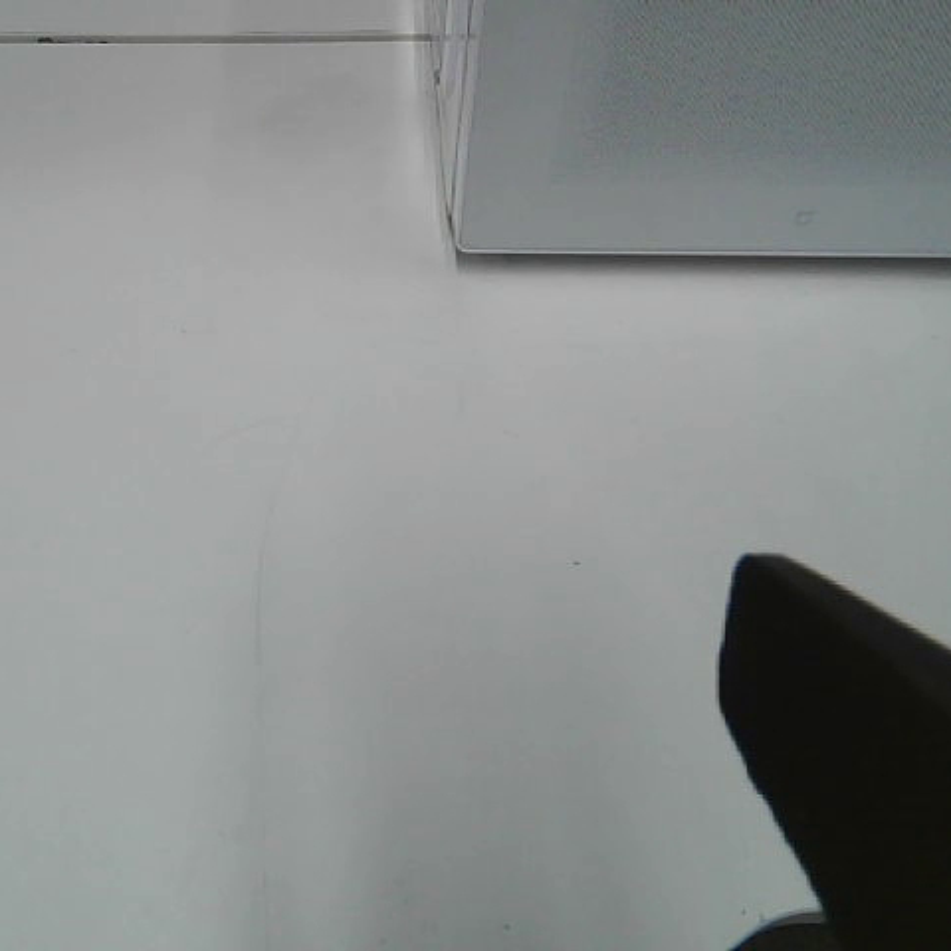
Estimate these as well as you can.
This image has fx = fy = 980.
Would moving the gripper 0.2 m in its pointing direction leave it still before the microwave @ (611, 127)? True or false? true
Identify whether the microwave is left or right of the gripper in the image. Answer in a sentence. Pretty sure it's right.
